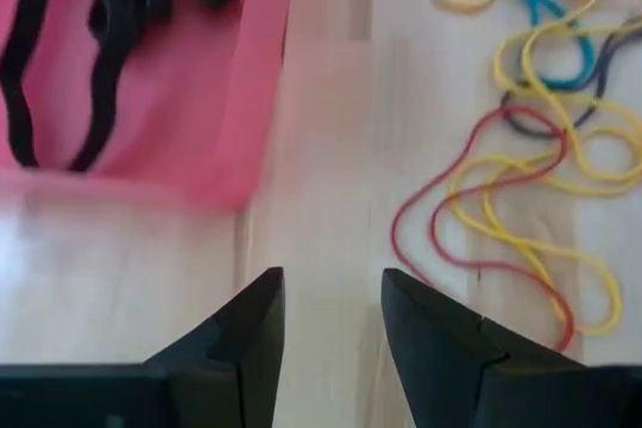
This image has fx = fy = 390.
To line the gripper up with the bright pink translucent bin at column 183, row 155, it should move 7 cm left and 2 cm up.
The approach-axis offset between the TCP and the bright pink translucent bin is 9 cm.
